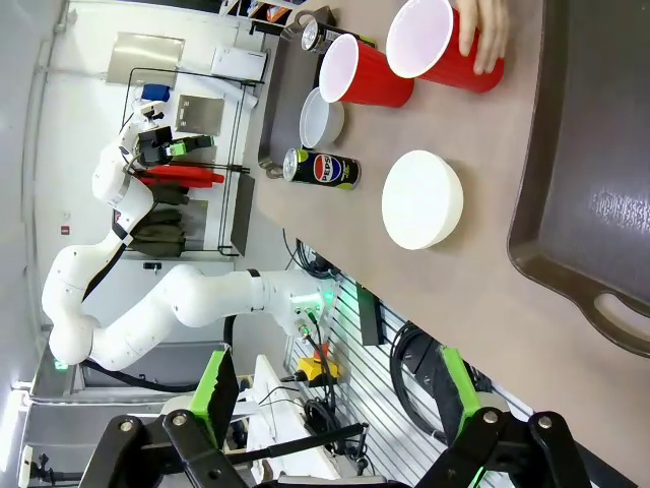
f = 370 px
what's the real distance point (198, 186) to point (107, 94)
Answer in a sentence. The direct distance between point (198, 186) and point (107, 94) works out to 1.40 m.
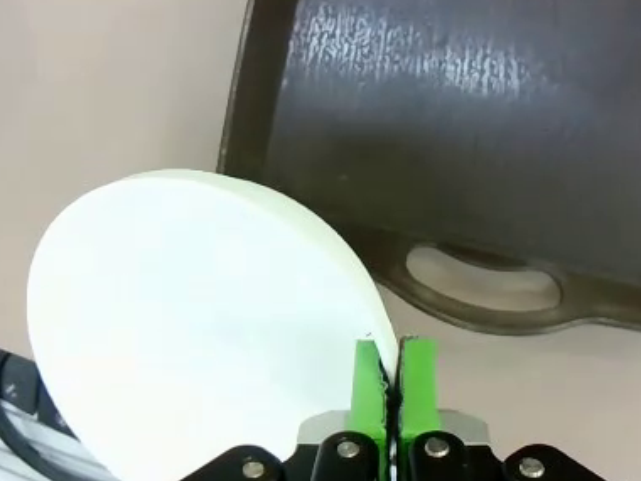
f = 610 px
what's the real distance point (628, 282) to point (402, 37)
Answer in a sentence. The direct distance between point (628, 282) and point (402, 37) works out to 0.18 m.
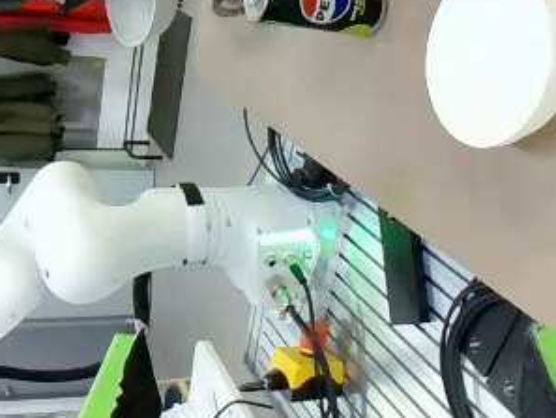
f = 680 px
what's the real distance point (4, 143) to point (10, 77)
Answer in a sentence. The direct distance between point (4, 143) and point (10, 77) works out to 0.38 m.
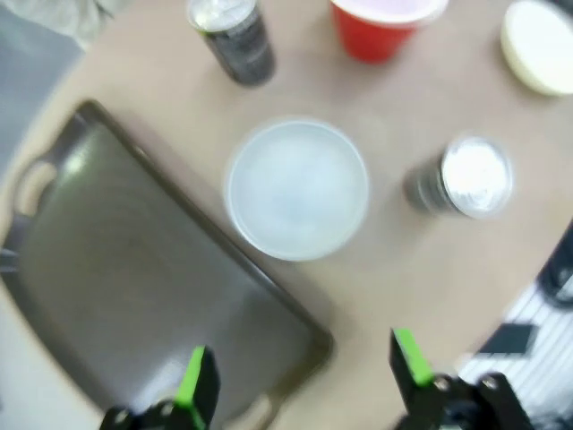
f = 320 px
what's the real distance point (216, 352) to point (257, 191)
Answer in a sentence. The direct distance between point (216, 352) and point (257, 191) works out to 0.17 m.
